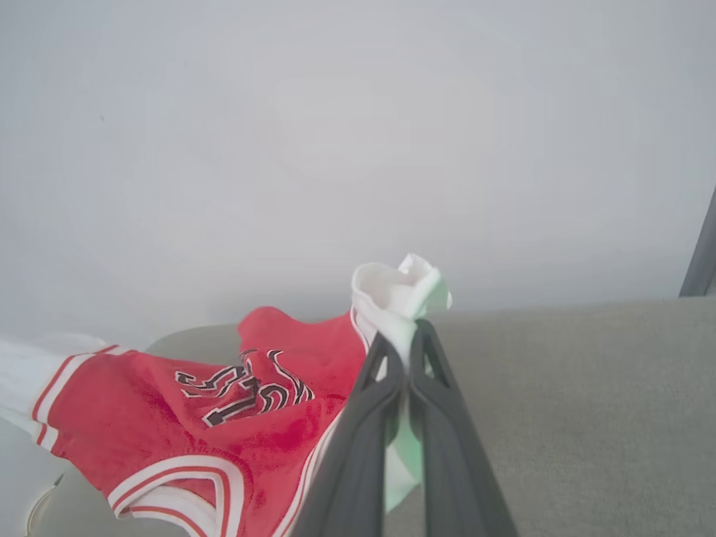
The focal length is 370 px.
Estimate the distance between the camera and the point at (397, 72).

Estimated at 42.1 cm.

The point at (391, 183): more than 22 cm from the lens or not? Answer yes or no.

Yes

Of the two, the point at (588, 315) and the point at (608, 479), which one is farther back?

the point at (588, 315)

Check whether the distance from the camera to the point at (588, 200) exceeds 90 cm. Answer yes or no.

No

How far does the point at (42, 36) lie from the point of view of this shot?

The point at (42, 36) sits about 49.2 cm away.

